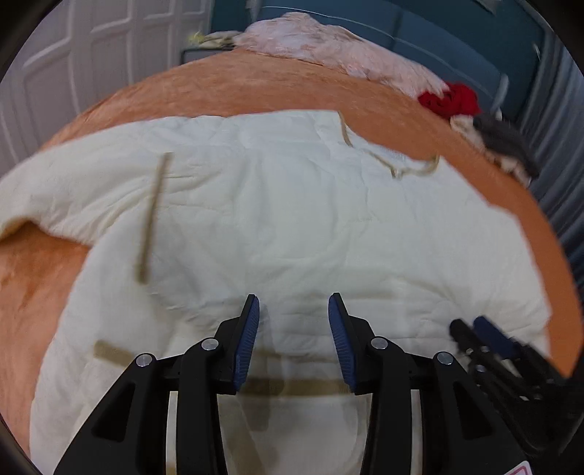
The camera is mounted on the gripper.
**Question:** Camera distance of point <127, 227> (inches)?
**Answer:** About 5.2 in from the camera.

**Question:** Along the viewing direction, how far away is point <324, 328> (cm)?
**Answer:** Point <324, 328> sits about 12.8 cm away.

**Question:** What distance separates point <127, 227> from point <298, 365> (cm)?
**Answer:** I get 14.9 cm.

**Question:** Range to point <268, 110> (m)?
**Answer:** That's 0.339 m.

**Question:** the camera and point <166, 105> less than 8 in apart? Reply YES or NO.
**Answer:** NO

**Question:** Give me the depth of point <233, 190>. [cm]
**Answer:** Roughly 17.5 cm from the viewpoint.

